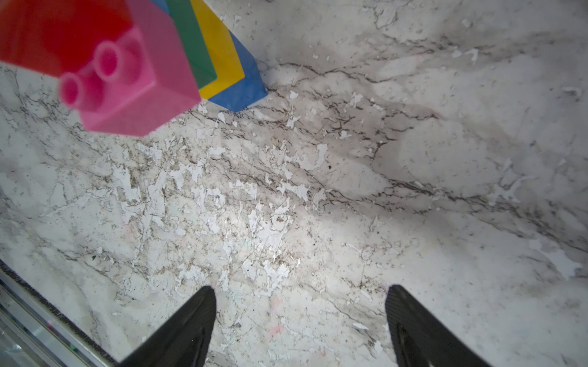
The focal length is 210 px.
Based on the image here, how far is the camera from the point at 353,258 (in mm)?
164

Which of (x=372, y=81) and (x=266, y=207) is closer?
(x=372, y=81)

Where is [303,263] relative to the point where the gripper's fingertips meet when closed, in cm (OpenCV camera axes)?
(0.6, 1.3, 7.8)

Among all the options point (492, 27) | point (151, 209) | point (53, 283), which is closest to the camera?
point (492, 27)

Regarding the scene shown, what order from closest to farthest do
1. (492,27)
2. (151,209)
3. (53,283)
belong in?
(492,27)
(151,209)
(53,283)

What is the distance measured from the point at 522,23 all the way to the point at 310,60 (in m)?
0.136

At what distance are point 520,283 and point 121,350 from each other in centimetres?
37.4

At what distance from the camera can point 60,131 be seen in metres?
0.219

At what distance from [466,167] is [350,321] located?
0.462ft

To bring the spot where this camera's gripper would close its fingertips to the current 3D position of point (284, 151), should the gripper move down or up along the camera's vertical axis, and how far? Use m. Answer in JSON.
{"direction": "up", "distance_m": 0.074}

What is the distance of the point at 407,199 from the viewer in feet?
0.501

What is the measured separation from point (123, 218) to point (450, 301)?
0.986 feet

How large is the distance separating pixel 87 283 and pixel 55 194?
9.9 centimetres

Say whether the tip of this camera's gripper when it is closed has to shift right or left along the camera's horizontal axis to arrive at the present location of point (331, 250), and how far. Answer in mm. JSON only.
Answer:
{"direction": "right", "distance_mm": 29}

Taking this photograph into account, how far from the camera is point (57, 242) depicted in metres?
0.233

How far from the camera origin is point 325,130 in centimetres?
16.1

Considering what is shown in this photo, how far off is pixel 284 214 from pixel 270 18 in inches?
5.84

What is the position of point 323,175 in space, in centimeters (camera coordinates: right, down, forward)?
(2.2, -0.5, 16.4)

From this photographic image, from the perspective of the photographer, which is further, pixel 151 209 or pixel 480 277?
pixel 151 209

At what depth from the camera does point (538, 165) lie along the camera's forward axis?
13.5 centimetres

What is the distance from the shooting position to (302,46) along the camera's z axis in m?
0.160

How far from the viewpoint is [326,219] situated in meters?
0.167

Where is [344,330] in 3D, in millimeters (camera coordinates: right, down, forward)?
(41, 115, 171)

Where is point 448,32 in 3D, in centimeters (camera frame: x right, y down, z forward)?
(10.4, -9.5, 13.9)

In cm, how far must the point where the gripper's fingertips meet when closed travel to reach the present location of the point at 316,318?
10.0

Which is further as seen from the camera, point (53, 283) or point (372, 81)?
point (53, 283)

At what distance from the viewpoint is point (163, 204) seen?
0.199 meters
